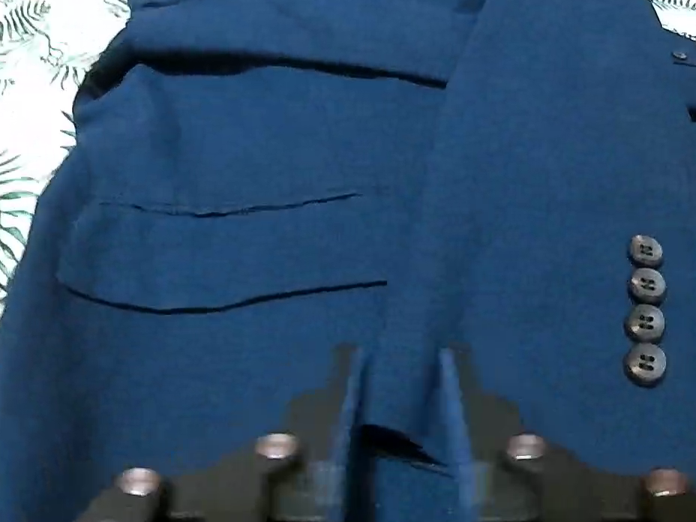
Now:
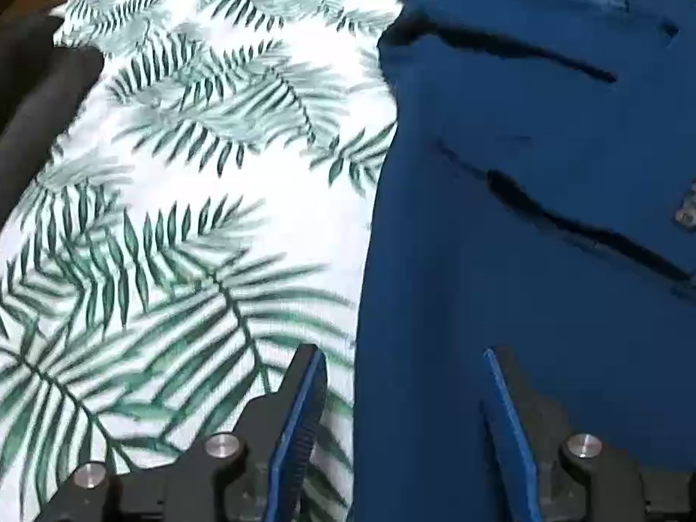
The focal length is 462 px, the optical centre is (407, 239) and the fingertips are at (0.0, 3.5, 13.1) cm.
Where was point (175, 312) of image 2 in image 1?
out of view
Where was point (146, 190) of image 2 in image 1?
out of view
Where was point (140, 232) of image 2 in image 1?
out of view
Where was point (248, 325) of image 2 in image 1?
out of view
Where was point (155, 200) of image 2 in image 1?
out of view
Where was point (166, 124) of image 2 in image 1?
out of view
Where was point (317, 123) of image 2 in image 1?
[4, 239]
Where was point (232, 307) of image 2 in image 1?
out of view
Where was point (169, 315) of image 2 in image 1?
out of view
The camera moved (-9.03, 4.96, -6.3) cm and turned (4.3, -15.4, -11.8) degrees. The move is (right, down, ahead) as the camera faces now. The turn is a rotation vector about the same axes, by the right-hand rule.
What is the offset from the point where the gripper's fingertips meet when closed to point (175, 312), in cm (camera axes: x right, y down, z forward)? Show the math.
Same point in image 1: out of view, so can't triangulate
Depth ≈ 15.5 cm
Right of the camera ≈ -8.7 cm
Down from the camera ≈ 2.7 cm
Offset = (right, down, depth) − fingertips = (-8.7, 2.7, 15.5) − (0.0, 3.5, 13.1) = (-8.7, -0.8, 2.4) cm
Between the fingers? no
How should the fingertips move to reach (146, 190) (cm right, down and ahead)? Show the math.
Same point in image 1: out of view, so can't triangulate
Depth ≈ 21.4 cm
Right of the camera ≈ -13.7 cm
Down from the camera ≈ -2.6 cm
Offset = (right, down, depth) − fingertips = (-13.7, -2.6, 21.4) − (0.0, 3.5, 13.1) = (-13.7, -6.1, 8.3) cm
Between the fingers? no
